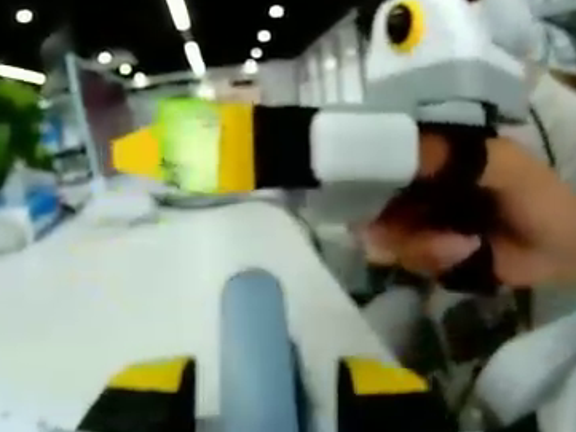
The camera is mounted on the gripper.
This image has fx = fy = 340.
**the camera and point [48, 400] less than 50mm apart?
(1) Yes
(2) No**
2

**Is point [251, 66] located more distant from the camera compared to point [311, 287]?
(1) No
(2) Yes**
2

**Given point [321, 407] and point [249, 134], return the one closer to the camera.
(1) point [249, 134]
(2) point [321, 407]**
1

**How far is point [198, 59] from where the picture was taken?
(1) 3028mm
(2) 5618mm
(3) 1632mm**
2

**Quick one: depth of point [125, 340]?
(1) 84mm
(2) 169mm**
2

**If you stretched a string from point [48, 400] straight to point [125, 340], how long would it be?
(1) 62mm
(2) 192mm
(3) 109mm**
1

